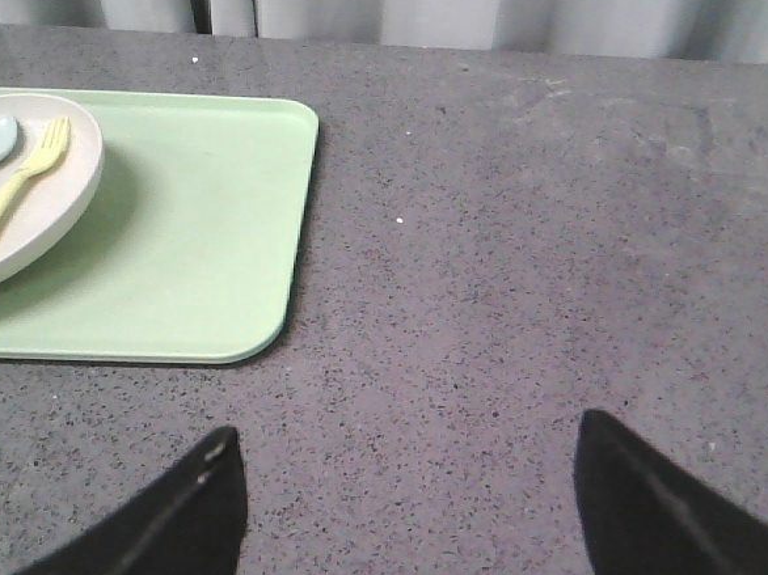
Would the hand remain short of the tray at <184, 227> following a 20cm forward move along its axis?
yes
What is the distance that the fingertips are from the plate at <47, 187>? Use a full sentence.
The distance from the fingertips to the plate at <47, 187> is 43.7cm.
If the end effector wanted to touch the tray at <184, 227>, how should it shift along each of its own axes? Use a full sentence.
The TCP reaches the tray at <184, 227> after a tool-frame translation of 15.4cm to the left, 4.3cm down and 32.7cm forward.
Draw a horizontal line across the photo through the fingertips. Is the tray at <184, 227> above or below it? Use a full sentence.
In the photo, the tray at <184, 227> is above the fingertips.
